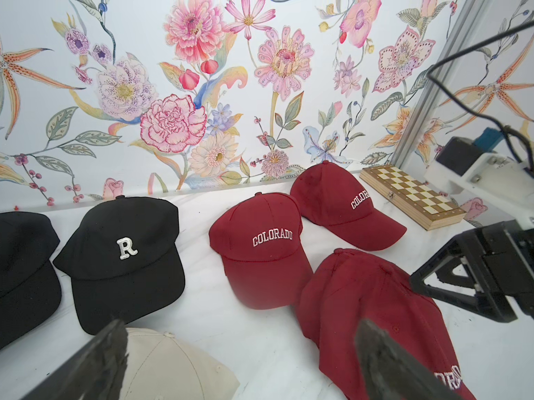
Input: If the black cap at (119, 259) were pushed sideways until it fit snugly against the dark red cap at (368, 289), which way would it travel in the photo, left or right? Format: JSON
Output: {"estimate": "right"}
Input: After a horizontal flip of the picture, would the black cap at (119, 259) sit further to the right or left than the dark red cap at (368, 289)? Format: JSON
Output: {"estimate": "right"}
